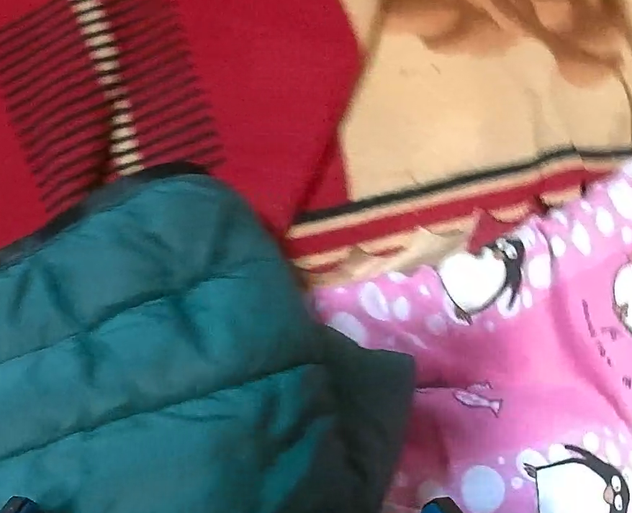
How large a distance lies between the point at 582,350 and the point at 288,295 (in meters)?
0.15

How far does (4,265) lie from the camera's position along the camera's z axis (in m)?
0.16

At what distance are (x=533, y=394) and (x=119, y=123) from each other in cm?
24.7

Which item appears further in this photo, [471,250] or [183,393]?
[471,250]

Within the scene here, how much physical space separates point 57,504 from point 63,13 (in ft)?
0.82

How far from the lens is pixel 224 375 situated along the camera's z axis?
4.95 inches

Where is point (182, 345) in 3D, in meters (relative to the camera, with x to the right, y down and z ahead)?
(-0.041, 0.027, 0.130)

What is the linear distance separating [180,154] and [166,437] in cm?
15.7

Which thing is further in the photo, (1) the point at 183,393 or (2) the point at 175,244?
(2) the point at 175,244

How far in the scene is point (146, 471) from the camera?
0.10m

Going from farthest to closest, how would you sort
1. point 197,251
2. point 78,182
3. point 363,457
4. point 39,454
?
point 78,182 → point 197,251 → point 363,457 → point 39,454

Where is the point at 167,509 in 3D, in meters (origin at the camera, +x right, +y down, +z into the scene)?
(-0.036, 0.062, 0.093)

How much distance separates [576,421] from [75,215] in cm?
23.6

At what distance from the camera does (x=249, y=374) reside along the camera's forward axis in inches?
5.01

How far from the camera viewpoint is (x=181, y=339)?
5.20 inches

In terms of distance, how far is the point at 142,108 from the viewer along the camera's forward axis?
21.7 cm

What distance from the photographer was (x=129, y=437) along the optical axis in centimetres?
10.8

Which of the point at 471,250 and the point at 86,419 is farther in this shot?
the point at 471,250

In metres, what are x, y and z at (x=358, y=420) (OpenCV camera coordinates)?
(0.015, 0.054, 0.141)

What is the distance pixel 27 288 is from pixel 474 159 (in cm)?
22.7

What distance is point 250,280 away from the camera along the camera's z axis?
149 millimetres

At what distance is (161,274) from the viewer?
14.8cm

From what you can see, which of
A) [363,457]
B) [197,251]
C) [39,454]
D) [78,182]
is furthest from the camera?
[78,182]
